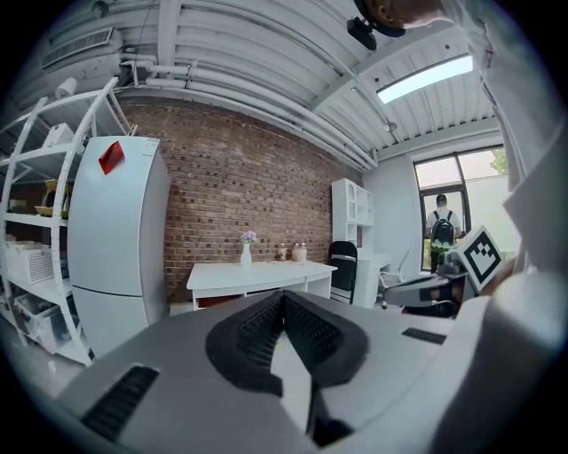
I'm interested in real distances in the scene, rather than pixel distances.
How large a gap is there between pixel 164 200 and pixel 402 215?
11.034ft

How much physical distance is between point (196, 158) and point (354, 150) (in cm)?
251.1

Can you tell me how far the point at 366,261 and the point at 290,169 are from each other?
1521 mm

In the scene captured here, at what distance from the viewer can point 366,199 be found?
217.1cm

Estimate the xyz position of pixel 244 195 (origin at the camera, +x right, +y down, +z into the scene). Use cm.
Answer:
(-41.8, -34.4, 137.0)

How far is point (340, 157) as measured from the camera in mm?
2280

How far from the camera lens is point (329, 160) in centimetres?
215.8

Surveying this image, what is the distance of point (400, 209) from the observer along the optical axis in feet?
6.701

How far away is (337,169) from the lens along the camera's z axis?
7.414ft

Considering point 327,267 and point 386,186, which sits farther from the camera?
point 386,186

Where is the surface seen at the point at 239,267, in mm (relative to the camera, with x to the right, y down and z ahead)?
(-393, 350, 1122)

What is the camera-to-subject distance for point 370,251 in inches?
90.64

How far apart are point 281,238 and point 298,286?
630 millimetres

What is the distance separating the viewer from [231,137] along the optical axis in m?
1.290

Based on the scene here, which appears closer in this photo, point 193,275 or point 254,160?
point 193,275

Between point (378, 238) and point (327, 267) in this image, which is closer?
point (327, 267)

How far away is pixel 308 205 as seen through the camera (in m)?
1.826

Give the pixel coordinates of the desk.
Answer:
(253, 279)
